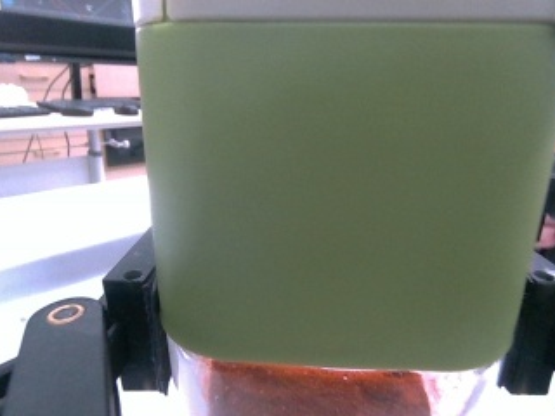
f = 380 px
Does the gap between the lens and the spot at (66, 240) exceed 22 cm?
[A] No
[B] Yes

B

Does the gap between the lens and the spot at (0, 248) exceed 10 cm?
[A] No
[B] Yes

B

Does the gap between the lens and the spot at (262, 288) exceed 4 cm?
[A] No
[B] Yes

B

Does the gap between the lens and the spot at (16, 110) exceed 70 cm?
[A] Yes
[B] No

A

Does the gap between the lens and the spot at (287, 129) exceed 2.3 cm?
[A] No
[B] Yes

B

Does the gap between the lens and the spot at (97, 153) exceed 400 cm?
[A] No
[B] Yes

A

